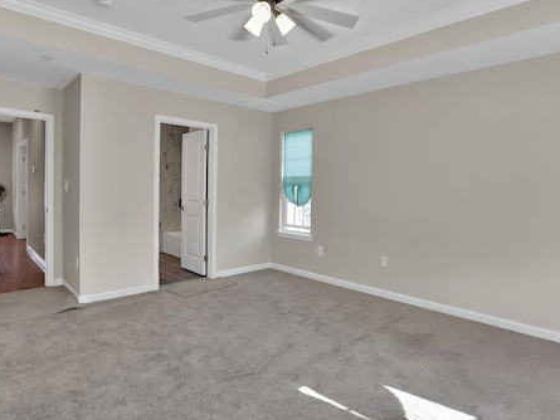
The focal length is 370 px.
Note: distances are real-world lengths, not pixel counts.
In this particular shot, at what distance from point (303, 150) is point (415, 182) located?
190 centimetres

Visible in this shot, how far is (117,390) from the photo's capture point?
251 centimetres

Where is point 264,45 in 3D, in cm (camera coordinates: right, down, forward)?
(-14, -169, 381)

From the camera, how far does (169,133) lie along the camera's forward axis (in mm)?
7487

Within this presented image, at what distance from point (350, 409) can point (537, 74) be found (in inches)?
121

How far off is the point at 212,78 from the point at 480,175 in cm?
312

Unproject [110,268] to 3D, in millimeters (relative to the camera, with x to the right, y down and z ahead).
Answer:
(-1869, 650, 4484)

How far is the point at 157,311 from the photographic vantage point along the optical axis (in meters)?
4.01

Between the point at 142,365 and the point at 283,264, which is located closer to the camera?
the point at 142,365

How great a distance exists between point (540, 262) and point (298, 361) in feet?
7.34

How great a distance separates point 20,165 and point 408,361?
27.4 ft

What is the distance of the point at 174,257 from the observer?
6.86 m

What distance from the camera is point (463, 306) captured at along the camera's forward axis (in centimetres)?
355

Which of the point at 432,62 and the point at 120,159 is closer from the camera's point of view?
the point at 432,62

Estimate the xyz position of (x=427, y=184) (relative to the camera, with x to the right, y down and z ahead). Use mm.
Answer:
(1599, -279, 3837)

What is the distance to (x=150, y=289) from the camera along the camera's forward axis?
475 cm

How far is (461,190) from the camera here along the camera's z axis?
3.54 m

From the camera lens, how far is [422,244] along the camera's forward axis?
3.90 metres

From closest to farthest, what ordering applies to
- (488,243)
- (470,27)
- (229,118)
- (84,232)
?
(470,27) < (488,243) < (84,232) < (229,118)

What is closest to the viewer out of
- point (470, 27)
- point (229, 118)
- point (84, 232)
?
point (470, 27)

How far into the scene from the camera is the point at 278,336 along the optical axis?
3.27 meters

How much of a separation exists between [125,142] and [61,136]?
0.96m
